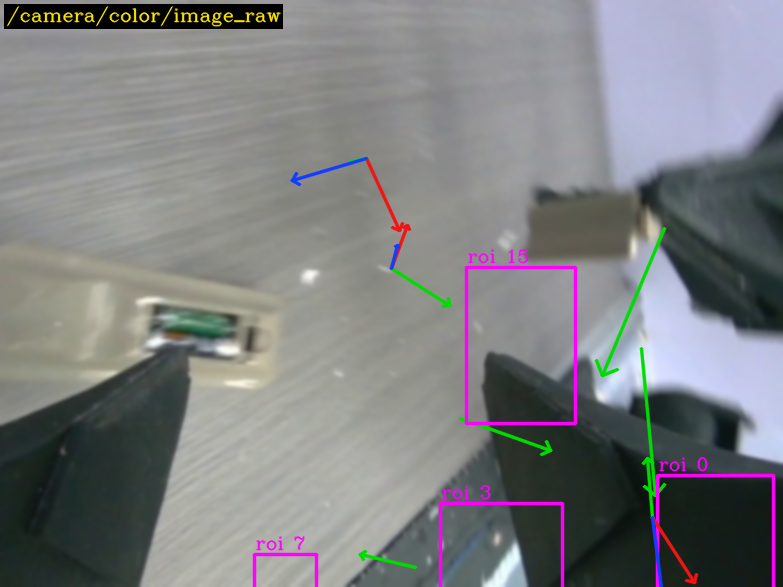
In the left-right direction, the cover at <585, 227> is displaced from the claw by 8.7 centimeters to the right.
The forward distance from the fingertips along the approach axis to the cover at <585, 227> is 5.3 centimeters.
